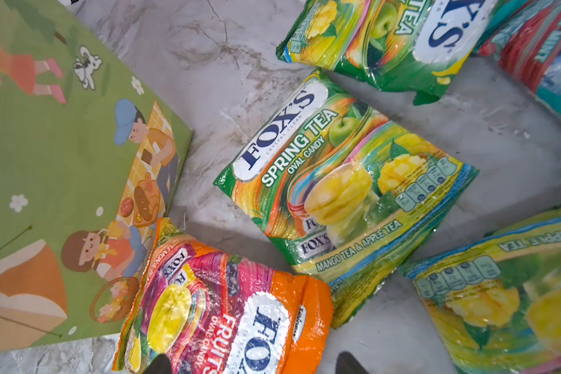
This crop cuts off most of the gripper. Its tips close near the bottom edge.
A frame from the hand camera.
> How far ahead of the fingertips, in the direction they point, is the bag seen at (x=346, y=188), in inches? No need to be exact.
Along the gripper's pointing direction, the bag seen at (x=346, y=188) lies ahead of the fingertips by 4 inches.
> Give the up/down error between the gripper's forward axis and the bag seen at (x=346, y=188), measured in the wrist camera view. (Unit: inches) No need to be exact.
In the end effector frame, the vertical misalignment between the approach axis and the bag seen at (x=346, y=188) is 1 inch up.
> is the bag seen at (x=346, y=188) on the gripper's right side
Yes.
